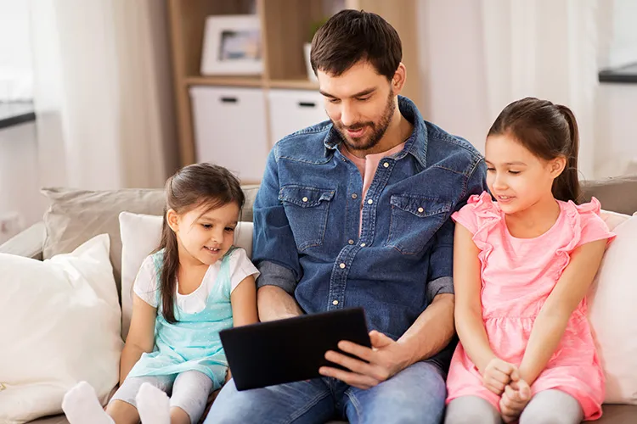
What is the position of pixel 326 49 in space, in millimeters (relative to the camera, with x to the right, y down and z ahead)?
(18, -356, 1832)

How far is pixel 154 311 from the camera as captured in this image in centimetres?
199

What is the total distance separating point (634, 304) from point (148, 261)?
110 cm

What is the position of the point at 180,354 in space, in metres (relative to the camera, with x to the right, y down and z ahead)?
(-0.32, 0.33, 1.93)

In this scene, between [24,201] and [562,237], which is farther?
[24,201]

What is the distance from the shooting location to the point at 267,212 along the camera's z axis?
1981 millimetres

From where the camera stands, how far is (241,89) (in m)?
3.64

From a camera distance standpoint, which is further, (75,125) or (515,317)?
(75,125)

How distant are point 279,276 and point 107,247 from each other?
1.65ft

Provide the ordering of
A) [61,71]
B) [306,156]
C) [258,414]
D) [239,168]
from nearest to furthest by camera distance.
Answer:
[258,414] < [306,156] < [61,71] < [239,168]

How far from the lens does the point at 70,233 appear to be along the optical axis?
219 cm

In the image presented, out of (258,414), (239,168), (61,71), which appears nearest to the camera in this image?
(258,414)

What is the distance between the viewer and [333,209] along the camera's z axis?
1933 mm

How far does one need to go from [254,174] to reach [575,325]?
217cm

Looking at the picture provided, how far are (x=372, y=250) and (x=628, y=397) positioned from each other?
61 centimetres

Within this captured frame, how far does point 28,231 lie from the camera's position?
2.33 metres

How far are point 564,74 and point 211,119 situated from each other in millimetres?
1529

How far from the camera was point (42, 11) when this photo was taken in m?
3.06

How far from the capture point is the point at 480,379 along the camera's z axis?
5.47 feet

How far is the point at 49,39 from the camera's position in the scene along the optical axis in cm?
310

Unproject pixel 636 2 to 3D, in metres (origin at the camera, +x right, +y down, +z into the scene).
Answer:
(1.17, -0.77, 3.08)

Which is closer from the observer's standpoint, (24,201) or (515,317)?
(515,317)

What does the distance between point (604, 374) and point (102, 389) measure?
1084mm
